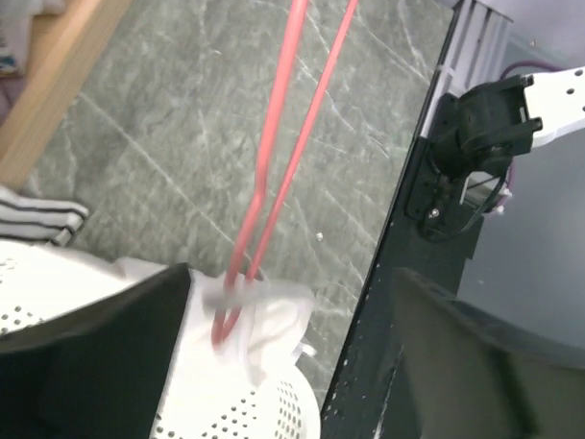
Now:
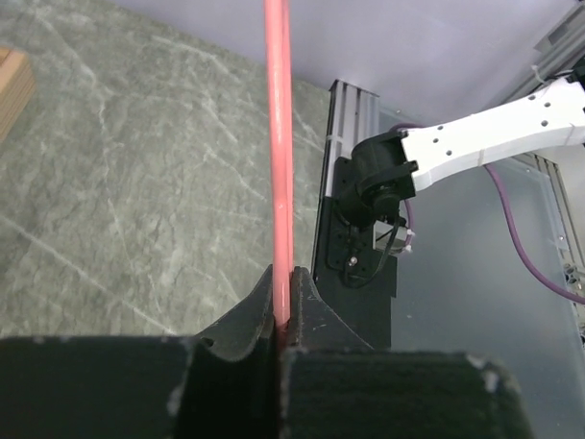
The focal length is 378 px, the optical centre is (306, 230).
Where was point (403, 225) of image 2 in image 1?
[501, 183]
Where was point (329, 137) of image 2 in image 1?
[439, 68]
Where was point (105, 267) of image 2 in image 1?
[189, 177]
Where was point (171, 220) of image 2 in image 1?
[256, 139]
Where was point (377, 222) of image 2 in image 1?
[473, 173]
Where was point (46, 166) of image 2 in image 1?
[146, 68]
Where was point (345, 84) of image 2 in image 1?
[474, 1]
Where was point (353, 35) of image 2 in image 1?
out of view
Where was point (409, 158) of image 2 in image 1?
[532, 114]
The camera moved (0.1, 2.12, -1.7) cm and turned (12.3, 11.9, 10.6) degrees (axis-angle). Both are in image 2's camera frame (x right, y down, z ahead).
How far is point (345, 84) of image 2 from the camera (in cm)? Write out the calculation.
Match in image 1: (474, 1)
Lens distortion: small
With the camera's turn undone = (474, 1) rotated by (-12.3, -11.9, -10.6) degrees = (345, 93)
Parallax in y = 93 - 84 = 9 px, too small to triangulate
Depth by eye ~ 71.7 cm
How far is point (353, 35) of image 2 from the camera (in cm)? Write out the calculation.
Match in image 1: out of view, so can't triangulate
Depth by eye ~ 63.5 cm
